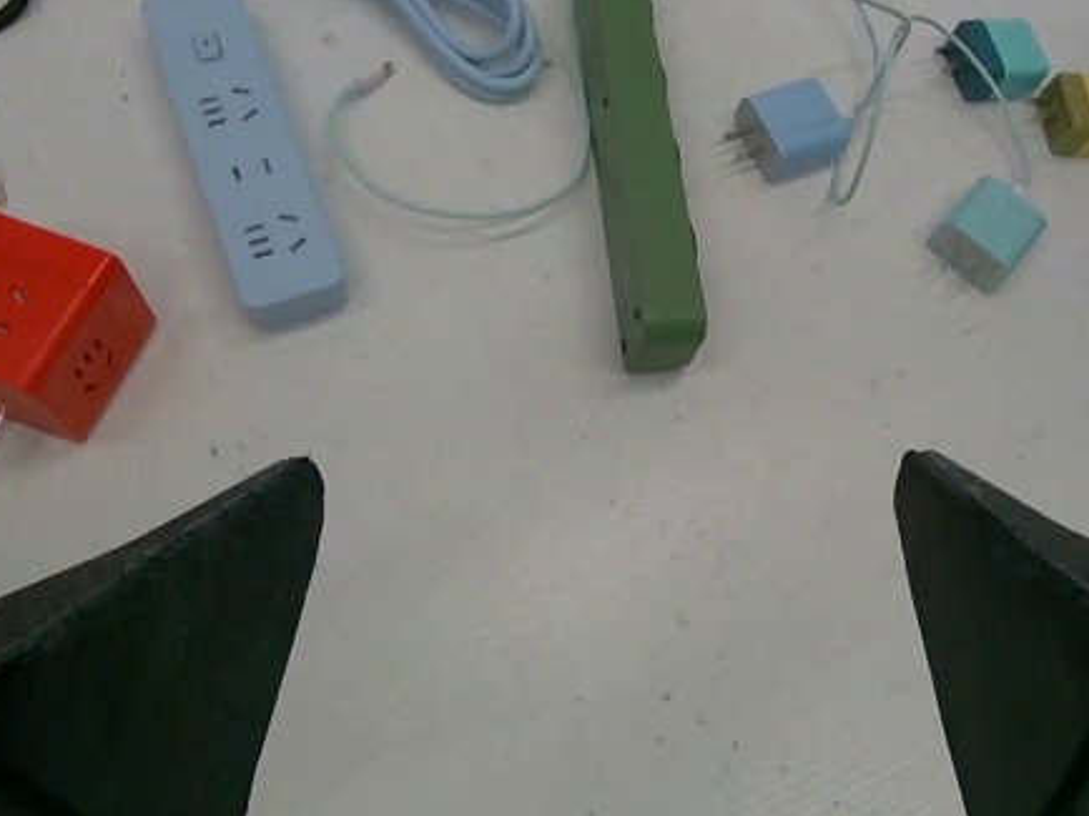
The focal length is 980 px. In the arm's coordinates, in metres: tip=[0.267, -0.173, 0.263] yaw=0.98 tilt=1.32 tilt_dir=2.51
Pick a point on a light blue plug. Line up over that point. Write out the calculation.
Light blue plug: at (992, 229)
Where the gripper would land: (525, 671)
Offset right in the image ≈ 0.214 m
Offset up in the image ≈ 0.205 m
Image right, in the arm's axes = (cos(yaw), sin(yaw)) = (cos(0.98), sin(0.98)) = (0.557, 0.830)
Image up, in the arm's axes = (-sin(yaw), cos(yaw)) = (-0.830, 0.557)
Move = offset right · image right + offset up · image up = 0.214 · (0.557, 0.830) + 0.205 · (-0.830, 0.557) = (-0.051, 0.292) m
Target = tip + move = (0.267, -0.173) + (-0.051, 0.292) = (0.216, 0.119) m
Length of the move = √((-0.051)² + 0.292²) = 0.296 m
Lined up before moving (within 0.02 m)? 0.296 ≥ 0.02, so no
